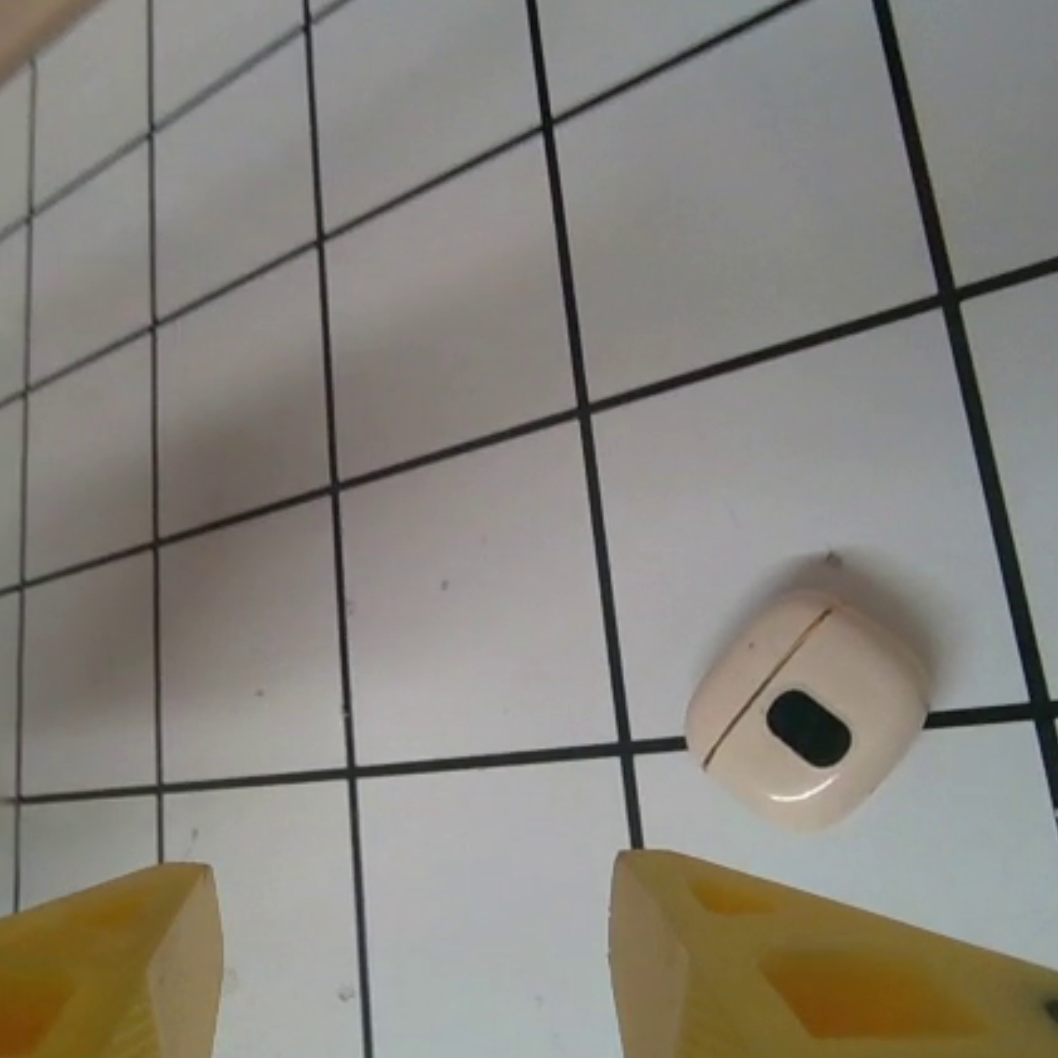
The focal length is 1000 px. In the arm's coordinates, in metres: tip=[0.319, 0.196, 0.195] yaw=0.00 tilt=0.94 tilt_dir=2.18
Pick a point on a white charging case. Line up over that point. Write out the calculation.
White charging case: at (805, 712)
Where the gripper would land: (894, 845)
Gap right in the picture: about -0.009 m
Gap up in the picture: about 0.030 m
Picture right, in the arm's axes = (cos(yaw), sin(yaw)) = (cos(0.00), sin(0.00)) = (1.000, 0.000)
Picture up, in the arm's axes = (-sin(yaw), cos(yaw)) = (0.000, 1.000)
Move = gap right * picture right + gap up * picture up = -0.009 * (1.000, 0.000) + 0.030 * (0.000, 1.000) = (-0.009, 0.030) m
Target = tip + move = (0.319, 0.196) + (-0.009, 0.030) = (0.310, 0.226) m
Distance to move = sqrt((-0.009)^2 + 0.030^2) = 0.031 m
Lined up before the move (within 0.02 m)? 0.031 >= 0.02, so no
